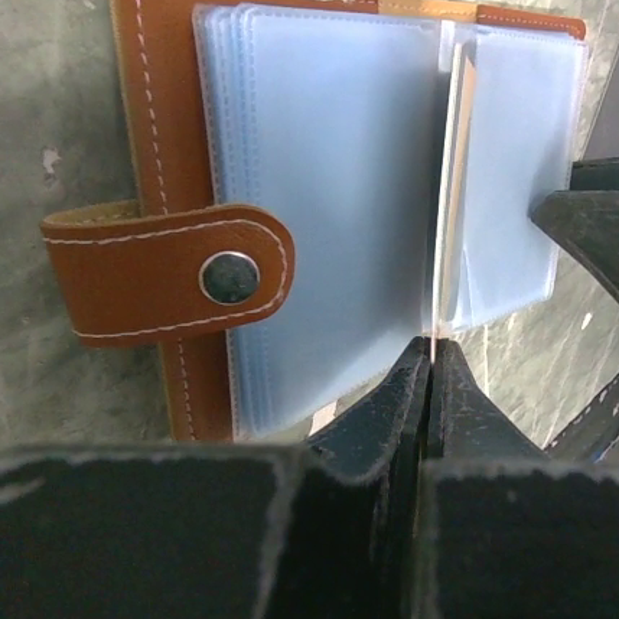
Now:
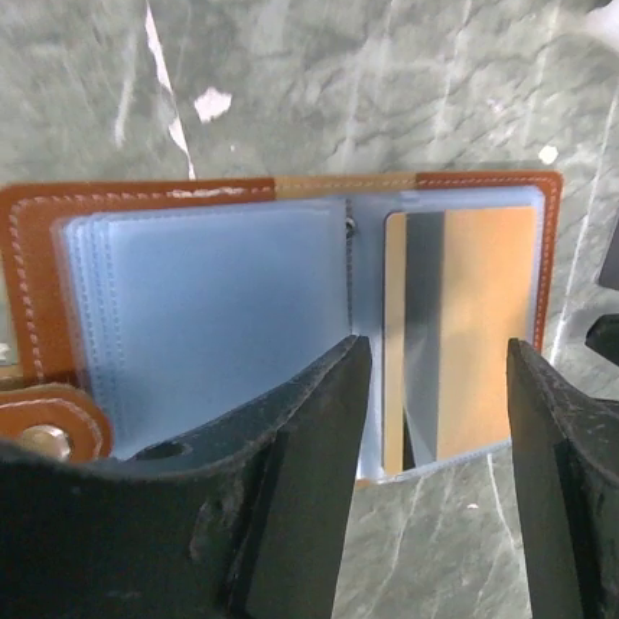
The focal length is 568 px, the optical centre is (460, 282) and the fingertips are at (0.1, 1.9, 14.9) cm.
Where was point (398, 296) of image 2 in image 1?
[467, 132]
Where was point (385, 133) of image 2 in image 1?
out of view
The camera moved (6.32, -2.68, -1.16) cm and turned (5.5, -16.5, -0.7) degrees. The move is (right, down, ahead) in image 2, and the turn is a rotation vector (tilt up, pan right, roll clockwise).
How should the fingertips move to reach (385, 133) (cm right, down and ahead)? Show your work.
In image 1: out of view, so can't triangulate
Estimated depth: about 16.4 cm
Right of the camera = (x - centre x) * depth / focal length = (385 - 460) * 16.4 / 568 = -2.2 cm
Down from the camera = (y - centre y) * depth / focal length = (133 - 282) * 16.4 / 568 = -4.3 cm
From the fingertips = (right, down, depth) - fingertips = (-2.2, -4.3, 16.4) - (0.1, 1.9, 14.9) = (-2.3, -6.2, 1.5) cm
Would the fingertips close on that exact spot? no
